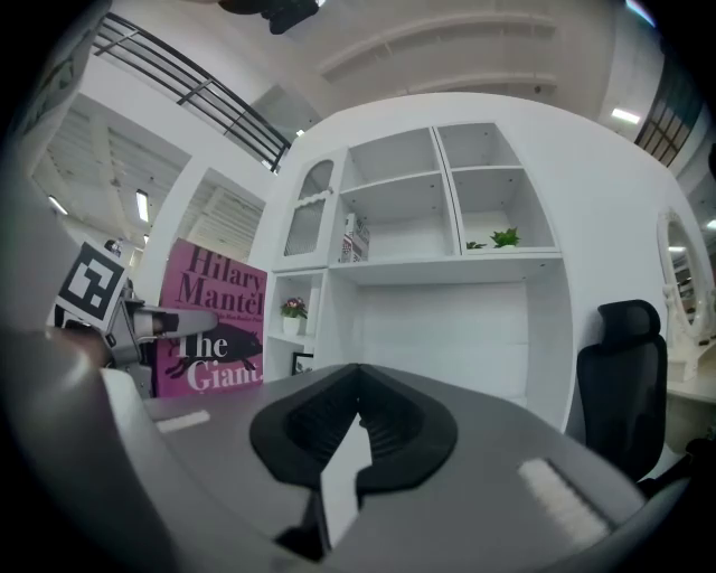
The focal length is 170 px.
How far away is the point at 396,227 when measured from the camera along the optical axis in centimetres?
76.6

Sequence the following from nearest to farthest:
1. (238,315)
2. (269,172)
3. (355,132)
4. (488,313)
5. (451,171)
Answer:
(238,315) → (451,171) → (488,313) → (355,132) → (269,172)

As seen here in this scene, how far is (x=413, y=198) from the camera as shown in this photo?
614 mm

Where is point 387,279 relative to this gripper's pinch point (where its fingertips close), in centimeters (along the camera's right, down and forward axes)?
(11.2, -6.7, 52.5)

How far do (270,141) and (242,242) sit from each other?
202.5cm

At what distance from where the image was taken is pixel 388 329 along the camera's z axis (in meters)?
0.689

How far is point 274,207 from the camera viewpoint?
159.3 centimetres

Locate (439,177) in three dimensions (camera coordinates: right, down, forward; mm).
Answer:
(271, -362, 493)

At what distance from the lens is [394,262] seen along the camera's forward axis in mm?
470

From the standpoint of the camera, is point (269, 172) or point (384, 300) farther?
point (269, 172)

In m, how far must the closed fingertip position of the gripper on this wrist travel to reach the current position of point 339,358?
0.541

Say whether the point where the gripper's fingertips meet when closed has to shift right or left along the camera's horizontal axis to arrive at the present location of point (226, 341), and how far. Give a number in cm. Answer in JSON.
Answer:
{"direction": "left", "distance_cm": 18.3}

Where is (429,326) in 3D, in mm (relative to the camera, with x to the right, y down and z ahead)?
(269, 168, 620)

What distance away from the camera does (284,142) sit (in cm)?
208.6

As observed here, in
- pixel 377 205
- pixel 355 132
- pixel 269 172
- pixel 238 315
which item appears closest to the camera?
pixel 238 315

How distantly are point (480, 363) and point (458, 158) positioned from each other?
0.917 meters

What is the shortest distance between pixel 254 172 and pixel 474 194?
88.72 inches

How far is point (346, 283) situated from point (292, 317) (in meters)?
0.256

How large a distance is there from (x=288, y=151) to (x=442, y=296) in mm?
2934

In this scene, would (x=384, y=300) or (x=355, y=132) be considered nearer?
(x=384, y=300)

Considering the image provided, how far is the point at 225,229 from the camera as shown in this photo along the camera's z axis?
2598 mm

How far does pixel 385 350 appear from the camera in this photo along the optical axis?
2.204 ft

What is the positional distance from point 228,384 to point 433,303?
659 millimetres

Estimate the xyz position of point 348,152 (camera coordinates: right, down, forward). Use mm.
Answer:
(-56, -639, 707)

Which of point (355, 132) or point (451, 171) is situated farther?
point (355, 132)

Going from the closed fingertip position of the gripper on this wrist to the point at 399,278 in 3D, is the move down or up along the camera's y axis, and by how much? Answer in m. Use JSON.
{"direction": "up", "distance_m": 0.071}

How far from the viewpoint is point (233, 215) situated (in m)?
2.209
